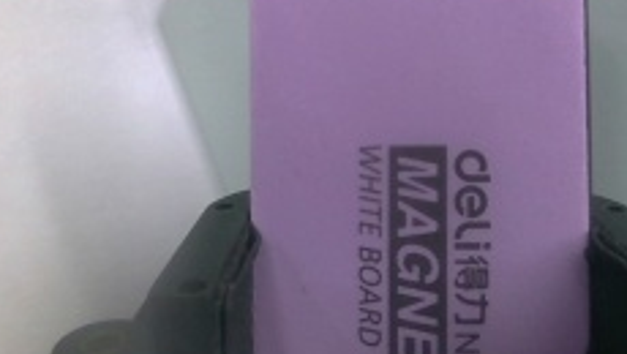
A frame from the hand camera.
How far off is point (423, 9) from whoever took this picture? Use centimetres. Roughly is fine.
It's about 8 centimetres away.

I want to know how far point (620, 290) is from the camera. Use centimetres. Roughly is fine.
I'd estimate 7 centimetres.

What's the range from the camera to point (39, 224)? Use centimetres. Roughly is fine.
About 15 centimetres from the camera.

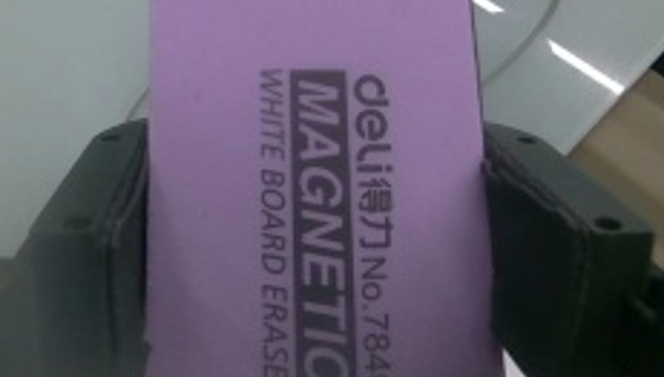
How far off is point (196, 1) from whoever took this picture? Use centimetres. Roughly is fine.
It's about 9 centimetres away.

I want to know how far point (340, 185) is from the camera. Use centimetres. Roughly is fine.
I'd estimate 9 centimetres.

What's the range from the camera to point (87, 12)? Use centimetres. Roughly is fine.
About 18 centimetres from the camera.

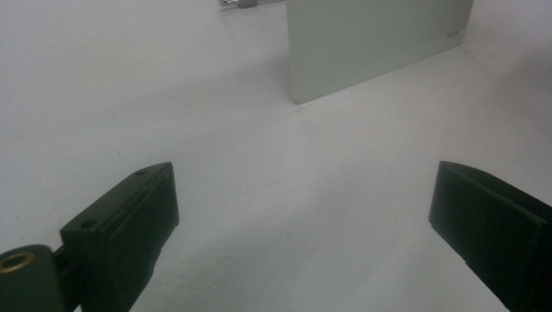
How far off is point (358, 57) from whoever took this picture? Use centimetres. Roughly is fine.
It's about 21 centimetres away.

I want to know how far point (70, 118) is from the camera. Use centimetres. Roughly is fine.
I'd estimate 16 centimetres.

What's the range from the camera to point (231, 177)? Use centimetres. Roughly is fine.
About 16 centimetres from the camera.

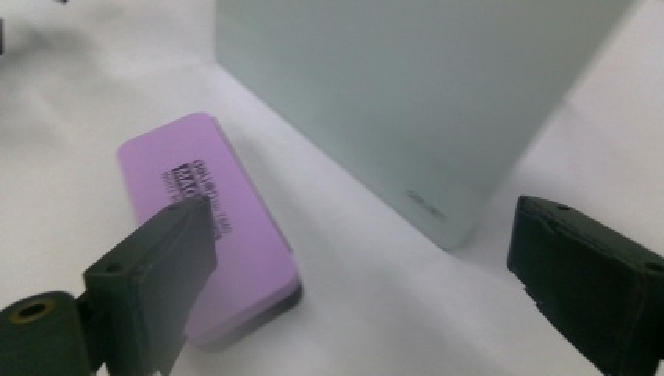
How far off is point (287, 69) from whoever took this picture? Use centimetres. Roughly is fine.
It's about 20 centimetres away.

I want to know how far point (558, 38) is from the camera. Use centimetres. Roughly is fine.
I'd estimate 10 centimetres.

What's the range from the camera to point (68, 226)? Use centimetres. Roughly is fine.
About 18 centimetres from the camera.

